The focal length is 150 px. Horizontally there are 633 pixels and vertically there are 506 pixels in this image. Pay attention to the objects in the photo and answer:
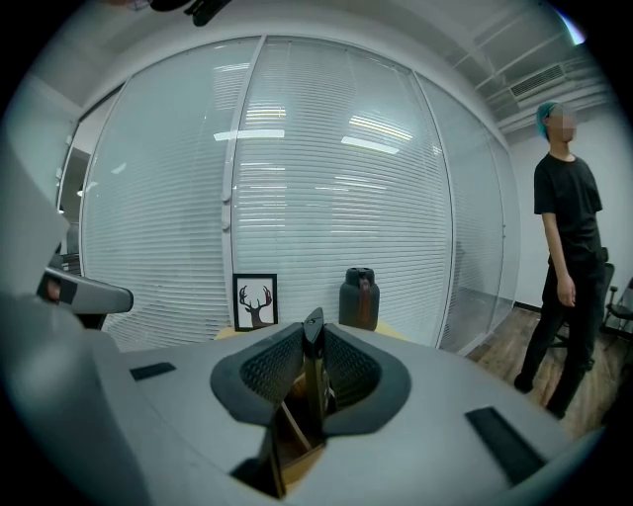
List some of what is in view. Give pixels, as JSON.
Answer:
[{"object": "remote control", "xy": [315, 394]}]

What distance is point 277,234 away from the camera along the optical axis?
0.526 m

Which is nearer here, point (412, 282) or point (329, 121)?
point (329, 121)

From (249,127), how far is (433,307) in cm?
127.3

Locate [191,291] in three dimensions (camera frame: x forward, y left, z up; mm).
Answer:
(469, 487, -152)

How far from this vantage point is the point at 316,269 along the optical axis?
558 millimetres

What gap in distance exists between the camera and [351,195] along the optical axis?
564mm

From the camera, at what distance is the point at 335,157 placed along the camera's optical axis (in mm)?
543

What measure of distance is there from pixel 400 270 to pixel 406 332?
0.368m

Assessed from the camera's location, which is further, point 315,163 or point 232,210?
point 315,163

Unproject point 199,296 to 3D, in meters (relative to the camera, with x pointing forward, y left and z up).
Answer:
(0.476, 0.454, -0.174)

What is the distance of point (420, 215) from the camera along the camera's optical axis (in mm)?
631

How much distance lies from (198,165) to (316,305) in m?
0.729

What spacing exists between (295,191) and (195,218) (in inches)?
15.49

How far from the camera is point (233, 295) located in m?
0.461

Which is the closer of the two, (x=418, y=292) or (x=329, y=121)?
(x=329, y=121)

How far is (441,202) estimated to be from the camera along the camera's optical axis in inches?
25.68

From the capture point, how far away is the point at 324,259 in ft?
1.840
